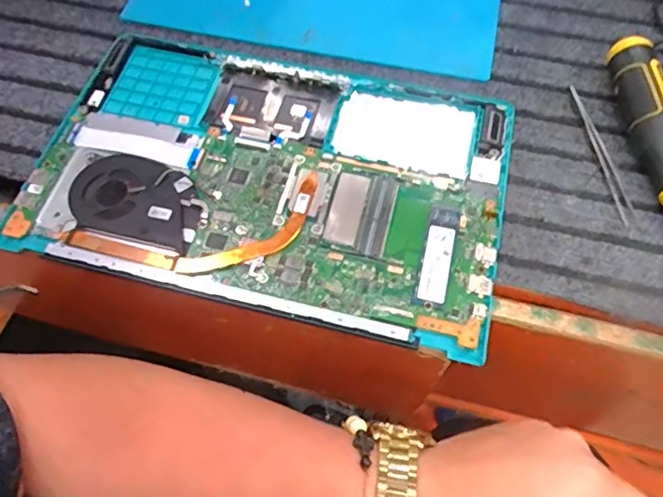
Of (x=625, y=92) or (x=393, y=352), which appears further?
(x=625, y=92)

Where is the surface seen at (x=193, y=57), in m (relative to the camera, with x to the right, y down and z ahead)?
(-0.128, -0.177, 0.503)

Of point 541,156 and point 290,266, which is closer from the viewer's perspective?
point 290,266

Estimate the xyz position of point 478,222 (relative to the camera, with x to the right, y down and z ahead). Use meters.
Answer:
(0.108, -0.019, 0.407)

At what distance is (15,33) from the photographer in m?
0.56

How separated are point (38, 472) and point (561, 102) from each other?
46.5 centimetres

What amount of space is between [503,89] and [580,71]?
0.247 ft

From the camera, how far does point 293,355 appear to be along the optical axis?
1.544ft

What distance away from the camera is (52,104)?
0.49 metres

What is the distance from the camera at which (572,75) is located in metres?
0.49

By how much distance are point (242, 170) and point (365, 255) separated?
0.12m

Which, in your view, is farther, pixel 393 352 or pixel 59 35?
pixel 59 35

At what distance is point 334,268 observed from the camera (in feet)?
1.28

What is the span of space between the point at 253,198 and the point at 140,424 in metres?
0.19

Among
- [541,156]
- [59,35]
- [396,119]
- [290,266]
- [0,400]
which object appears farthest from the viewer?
[396,119]

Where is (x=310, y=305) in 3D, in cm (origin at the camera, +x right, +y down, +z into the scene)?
(-1.4, 3.9, 37.3)

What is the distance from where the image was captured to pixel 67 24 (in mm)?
556

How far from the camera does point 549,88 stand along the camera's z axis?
0.48 m

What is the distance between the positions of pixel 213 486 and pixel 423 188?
10.02 inches

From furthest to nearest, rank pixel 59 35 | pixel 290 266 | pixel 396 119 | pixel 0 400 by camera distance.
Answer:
pixel 396 119
pixel 59 35
pixel 290 266
pixel 0 400

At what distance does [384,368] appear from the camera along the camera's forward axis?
0.42 meters

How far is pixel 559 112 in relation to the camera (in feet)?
1.53

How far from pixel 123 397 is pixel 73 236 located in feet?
0.52
